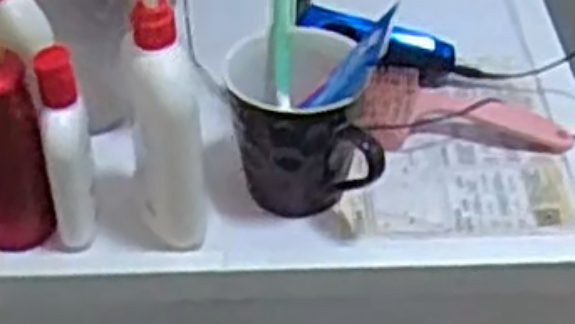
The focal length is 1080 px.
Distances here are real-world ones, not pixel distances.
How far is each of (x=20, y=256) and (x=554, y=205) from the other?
370mm

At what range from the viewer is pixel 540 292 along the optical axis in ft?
2.426

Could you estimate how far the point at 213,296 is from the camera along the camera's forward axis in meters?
0.727

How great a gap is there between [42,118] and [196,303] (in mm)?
160

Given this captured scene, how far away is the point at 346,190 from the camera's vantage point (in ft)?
2.439

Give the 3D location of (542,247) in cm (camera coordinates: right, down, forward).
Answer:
(17.4, 5.9, 73.4)

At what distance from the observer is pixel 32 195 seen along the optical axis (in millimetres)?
703

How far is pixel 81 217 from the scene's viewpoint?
2.338 ft

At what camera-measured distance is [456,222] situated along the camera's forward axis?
0.755 meters

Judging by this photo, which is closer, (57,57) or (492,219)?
(57,57)

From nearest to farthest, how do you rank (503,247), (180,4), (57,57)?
(57,57)
(503,247)
(180,4)

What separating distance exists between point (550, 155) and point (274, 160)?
0.718 ft

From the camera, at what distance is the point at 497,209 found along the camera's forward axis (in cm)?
76.5

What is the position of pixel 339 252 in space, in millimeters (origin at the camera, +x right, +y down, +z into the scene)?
(35, 61, 722)

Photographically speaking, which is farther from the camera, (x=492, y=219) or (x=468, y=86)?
(x=468, y=86)

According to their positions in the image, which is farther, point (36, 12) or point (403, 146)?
point (403, 146)

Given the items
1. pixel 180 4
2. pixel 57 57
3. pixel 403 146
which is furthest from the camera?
pixel 180 4

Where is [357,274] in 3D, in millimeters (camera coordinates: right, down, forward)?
(47, 75, 721)

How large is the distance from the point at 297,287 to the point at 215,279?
0.055 metres

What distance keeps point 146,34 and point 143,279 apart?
17.0 cm

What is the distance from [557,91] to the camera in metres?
0.867

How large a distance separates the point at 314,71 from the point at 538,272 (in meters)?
0.208

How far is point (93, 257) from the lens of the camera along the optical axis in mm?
715
